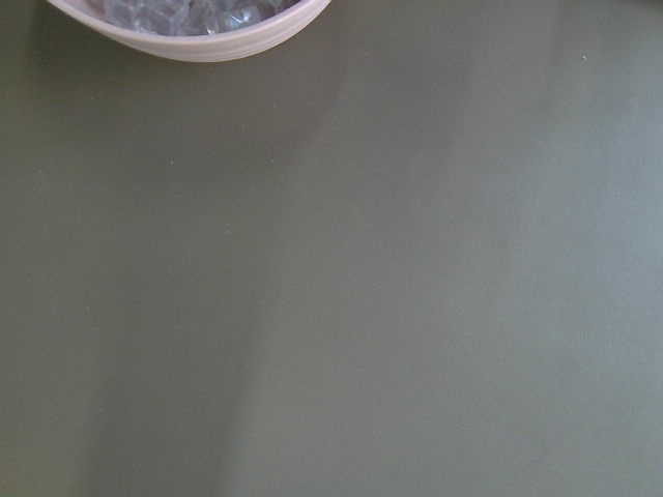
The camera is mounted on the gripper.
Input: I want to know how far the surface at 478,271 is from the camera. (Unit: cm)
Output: Approx. 31.5cm.
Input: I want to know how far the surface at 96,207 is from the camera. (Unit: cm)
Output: Approx. 30.4cm.
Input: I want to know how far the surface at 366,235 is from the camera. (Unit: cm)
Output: Approx. 31.2cm.
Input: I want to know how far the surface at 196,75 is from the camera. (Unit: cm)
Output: Approx. 30.8cm.
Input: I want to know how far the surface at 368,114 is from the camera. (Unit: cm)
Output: Approx. 31.3cm.
